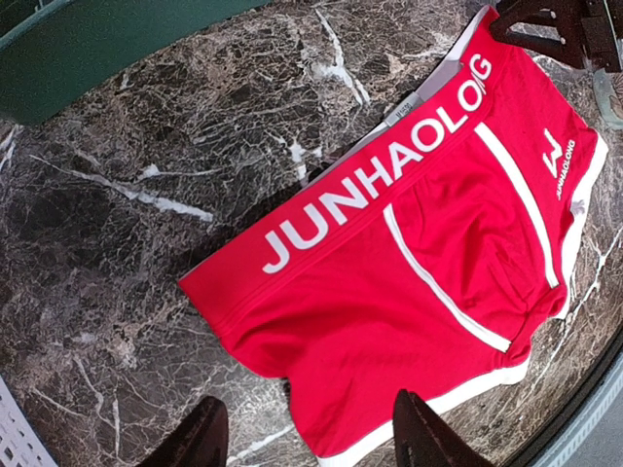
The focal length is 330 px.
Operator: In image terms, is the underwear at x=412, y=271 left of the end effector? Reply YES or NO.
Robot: NO.
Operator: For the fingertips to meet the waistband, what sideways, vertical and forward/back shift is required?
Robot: Should be 1.4 centimeters right, 3.1 centimeters up and 10.0 centimeters forward.
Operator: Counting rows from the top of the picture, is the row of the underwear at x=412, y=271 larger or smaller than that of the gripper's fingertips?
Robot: The row number is smaller for the underwear at x=412, y=271.
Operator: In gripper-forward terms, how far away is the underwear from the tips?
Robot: It's 10.2 centimeters.
